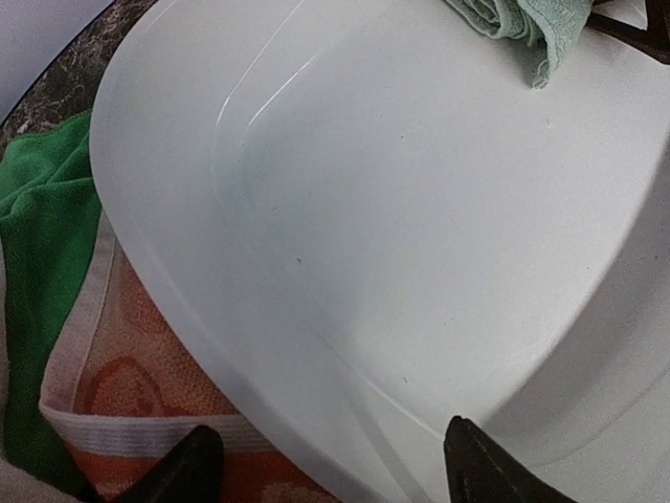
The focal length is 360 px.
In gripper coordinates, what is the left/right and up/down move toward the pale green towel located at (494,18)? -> right 9.2 centimetres, up 14.3 centimetres
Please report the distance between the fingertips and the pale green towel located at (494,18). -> 21.7 centimetres
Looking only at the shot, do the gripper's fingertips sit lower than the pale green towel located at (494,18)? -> yes
